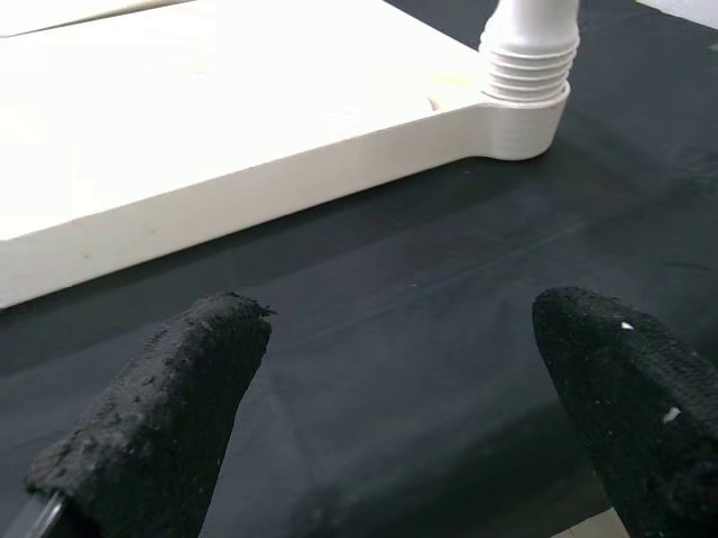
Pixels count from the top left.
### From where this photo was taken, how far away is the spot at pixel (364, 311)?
Approximately 223 millimeters.

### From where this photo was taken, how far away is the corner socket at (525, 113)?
Approximately 270 millimeters.

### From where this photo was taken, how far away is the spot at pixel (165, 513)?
Approximately 61 millimeters.

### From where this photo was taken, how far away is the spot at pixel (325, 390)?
Approximately 195 millimeters.

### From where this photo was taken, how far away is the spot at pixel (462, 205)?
Approximately 272 millimeters.

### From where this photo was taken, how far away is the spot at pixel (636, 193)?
Approximately 273 millimeters.

